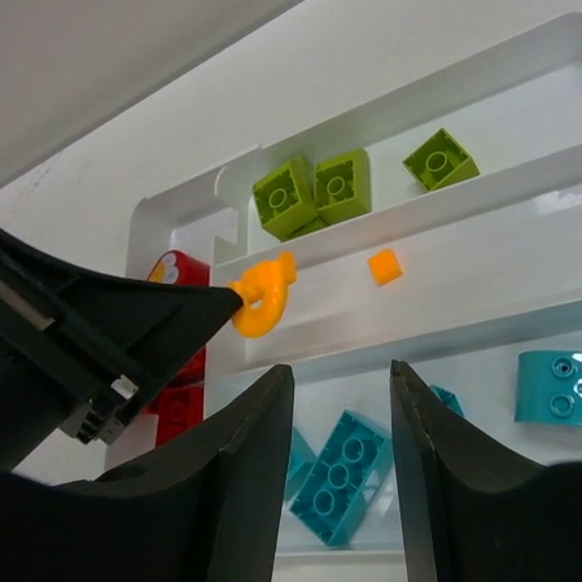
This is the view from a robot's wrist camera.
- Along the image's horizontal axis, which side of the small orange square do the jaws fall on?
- left
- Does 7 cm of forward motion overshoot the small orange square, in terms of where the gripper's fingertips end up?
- no
